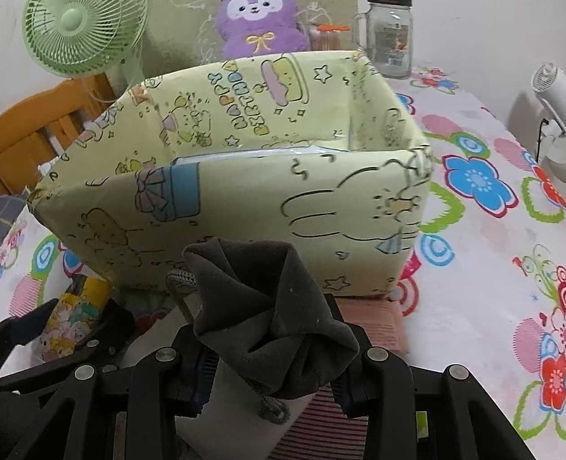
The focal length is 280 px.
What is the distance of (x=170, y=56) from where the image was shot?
468 mm

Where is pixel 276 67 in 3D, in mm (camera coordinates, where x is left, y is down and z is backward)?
(4, -126, -189)

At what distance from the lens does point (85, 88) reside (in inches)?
17.66

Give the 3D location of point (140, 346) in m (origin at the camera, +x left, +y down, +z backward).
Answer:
(0.075, 0.062, -0.124)

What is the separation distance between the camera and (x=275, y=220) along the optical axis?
0.335ft

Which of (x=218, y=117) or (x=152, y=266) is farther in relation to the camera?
(x=218, y=117)

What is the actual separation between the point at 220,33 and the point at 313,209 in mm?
449

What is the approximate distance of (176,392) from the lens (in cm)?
6.4

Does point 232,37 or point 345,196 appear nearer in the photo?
point 345,196

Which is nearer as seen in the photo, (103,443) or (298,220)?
(103,443)

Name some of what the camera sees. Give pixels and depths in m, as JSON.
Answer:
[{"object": "pale yellow cartoon-print open box", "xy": [273, 202], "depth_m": 0.095}, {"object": "floral-clothed desk", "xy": [499, 283], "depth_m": 0.144}]

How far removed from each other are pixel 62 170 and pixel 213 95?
13.4cm

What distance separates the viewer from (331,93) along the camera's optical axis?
20.0cm

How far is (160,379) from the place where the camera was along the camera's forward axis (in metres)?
0.063

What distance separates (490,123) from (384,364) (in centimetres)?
37.1

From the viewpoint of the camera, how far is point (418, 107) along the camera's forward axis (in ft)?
1.002

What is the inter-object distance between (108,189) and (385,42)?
1.410ft

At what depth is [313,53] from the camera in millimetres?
181
